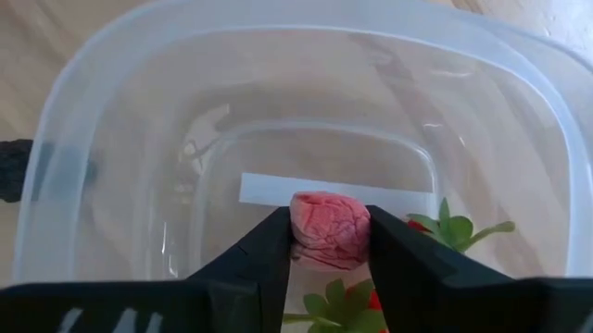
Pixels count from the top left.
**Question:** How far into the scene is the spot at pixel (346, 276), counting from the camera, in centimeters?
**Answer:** 12.6 centimeters

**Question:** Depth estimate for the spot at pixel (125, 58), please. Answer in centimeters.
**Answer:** 11.9 centimeters

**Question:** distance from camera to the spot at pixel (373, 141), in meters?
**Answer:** 0.131 meters

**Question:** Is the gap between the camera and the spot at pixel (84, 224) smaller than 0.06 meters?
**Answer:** nope

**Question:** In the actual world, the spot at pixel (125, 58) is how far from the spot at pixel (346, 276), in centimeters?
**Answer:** 12.6 centimeters

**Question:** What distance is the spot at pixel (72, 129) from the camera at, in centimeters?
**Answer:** 11.8 centimeters

